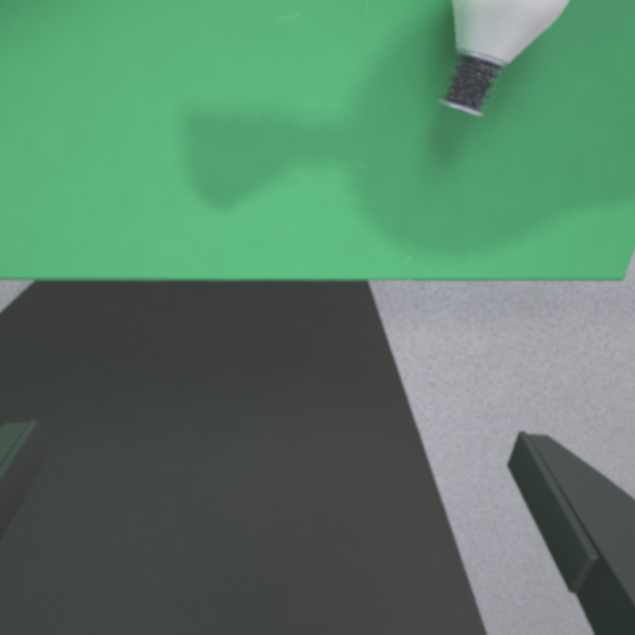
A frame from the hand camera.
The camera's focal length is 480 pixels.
Prompt: how far forward must the claw go to be level with the spot at pixel 42,156
(in millimeters) Just the number.
Response: 91

Prompt: In the gripper's camera frame: up or down to point at the bulb?
Response: up

Prompt: Check whether the spot at pixel 243,265 sits less than 200 millimetres away from the jaw tips.
Response: yes

Prompt: Up or down in the image to point at the spot at pixel 346,525?
Response: down

Prompt: Is the bulb sitting left or right of the fingertips?
Response: right

